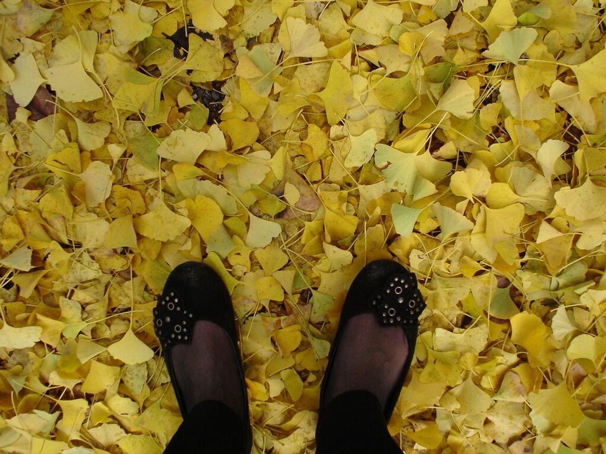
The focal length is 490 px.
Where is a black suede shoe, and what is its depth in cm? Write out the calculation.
Pixel: (374, 335)
Edges: (321, 415), (396, 262)
Size in pixels = √((396 − 321)² + (415 − 262)²) = 170 px
True size ≈ 18.2 cm
Depth = focal length × true size ÷ size in pixels = 490 × 18.2 ÷ 170 = 52.5 cm
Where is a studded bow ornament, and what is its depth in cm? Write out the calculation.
Pixel: (399, 300)
Edges: (383, 326), (414, 276)
Size in pixels = √((414 − 383)² + (326 − 276)²) = 59 px
True size ≈ 6.2 cm
Depth = focal length × true size ÷ size in pixels = 490 × 6.2 ÷ 59 = 51.5 cm
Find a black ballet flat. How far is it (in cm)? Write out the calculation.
Pixel: (389, 310)
Edges: (321, 413), (394, 261)
Size in pixels = √((394 − 321)² + (413 − 261)²) = 169 px
True size ≈ 17.9 cm
Depth = focal length × true size ÷ size in pixels = 490 × 17.9 ÷ 169 = 51.9 cm
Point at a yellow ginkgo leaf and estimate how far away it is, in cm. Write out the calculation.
Pixel: (337, 93)
Edges: (334, 124), (340, 63)
Size in pixels = √((340 − 334)² + (124 − 63)²) = 61 px
True size ≈ 6.1 cm
Depth = focal length × true size ÷ size in pixels = 490 × 6.1 ÷ 61 = 49.0 cm
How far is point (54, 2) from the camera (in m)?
0.50
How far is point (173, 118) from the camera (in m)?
0.51
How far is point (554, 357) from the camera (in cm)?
51.5
